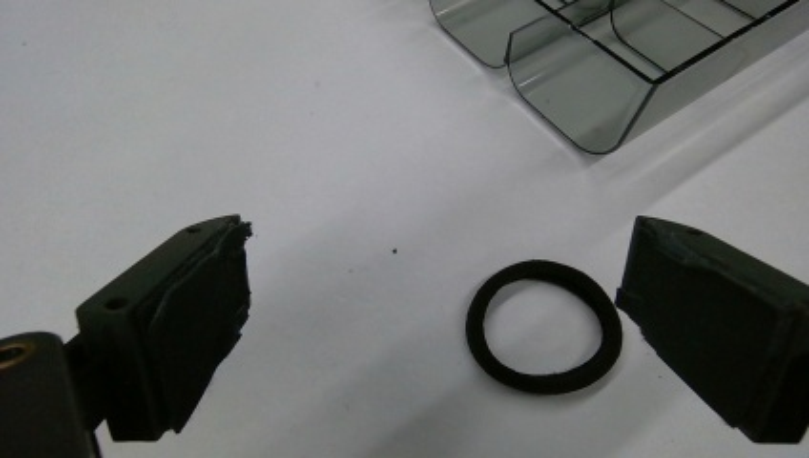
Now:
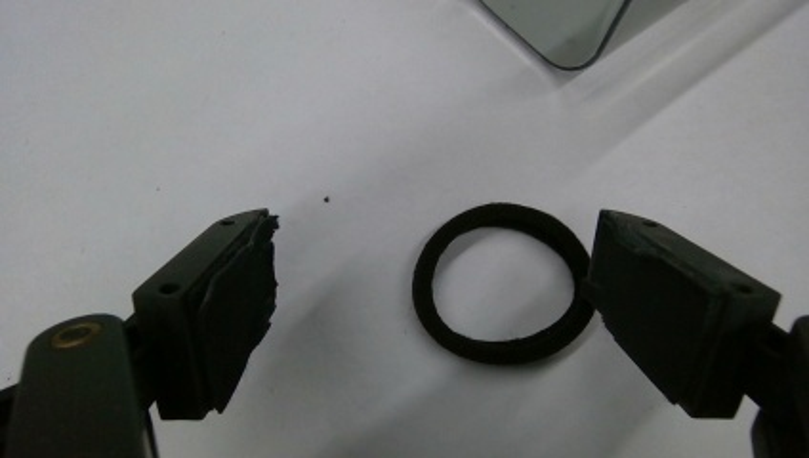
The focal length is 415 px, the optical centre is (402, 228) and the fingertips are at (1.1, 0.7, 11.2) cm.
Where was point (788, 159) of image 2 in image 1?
[787, 234]
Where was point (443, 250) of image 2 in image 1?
[492, 296]
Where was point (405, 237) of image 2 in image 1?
[460, 284]
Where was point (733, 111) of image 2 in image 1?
[737, 192]
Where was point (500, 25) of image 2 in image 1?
[538, 116]
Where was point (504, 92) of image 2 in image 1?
[540, 170]
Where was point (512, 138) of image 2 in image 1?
[548, 207]
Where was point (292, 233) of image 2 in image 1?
[364, 277]
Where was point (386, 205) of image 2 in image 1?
[443, 257]
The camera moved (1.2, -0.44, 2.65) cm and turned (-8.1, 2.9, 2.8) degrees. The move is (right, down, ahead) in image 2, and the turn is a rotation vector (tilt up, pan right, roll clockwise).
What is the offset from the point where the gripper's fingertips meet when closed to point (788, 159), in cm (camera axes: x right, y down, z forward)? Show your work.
Same point in image 1: (787, 234)
Lens distortion: small
Corrected for the turn = (787, 234) rotated by (8.1, -2.9, -2.8) degrees = (752, 158)
Disparity in x = 752 - 788 = -36 px
Pixels from centre = 752 - 402 = 350 px
Depth = (focal length * move right - pixels from centre * move ahead) / disparity = (415 * 1.2 - 350 * 2.65) / (-36) = (498 - 927.5) / (-36) = -429.5 / (-36) = 11.9 cm
Right of the camera = (x - centre x) * depth / focal length = (788 - 402) * 11.9 / 415 = 11.1 cm
Down from the camera = (y - centre y) * depth / focal length = (159 - 228) * 11.9 / 415 = -2.0 cm
From the fingertips = (right, down, depth) - fingertips = (11.1, -2.0, 11.9) - (1.1, 0.7, 11.2) = (10.0, -2.7, 0.7) cm
Is that point where the fingertips would close? no
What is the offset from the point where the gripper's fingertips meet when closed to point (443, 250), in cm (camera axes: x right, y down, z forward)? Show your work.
Same point in image 1: (492, 296)
Lens distortion: small
Corrected for the turn = (492, 296) rotated by (8.1, -2.9, -2.8) degrees = (471, 233)
Disparity in x = 471 - 443 = 28 px
Pixels from centre = 471 - 402 = 69 px
Depth = (focal length * move right - pixels from centre * move ahead) / disparity = (415 * 1.2 - 69 * 2.65) / 28 = (498 - 182.85) / 28 = 315.15 / 28 = 11.3 cm
Right of the camera = (x - centre x) * depth / focal length = (443 - 402) * 11.3 / 415 = 1.1 cm
Down from the camera = (y - centre y) * depth / focal length = (250 - 228) * 11.3 / 415 = 0.6 cm
From the fingertips = (right, down, depth) - fingertips = (1.1, 0.6, 11.3) - (1.1, 0.7, 11.2) = (0.0, -0.1, 0.1) cm
Is that point where the fingertips would close? yes
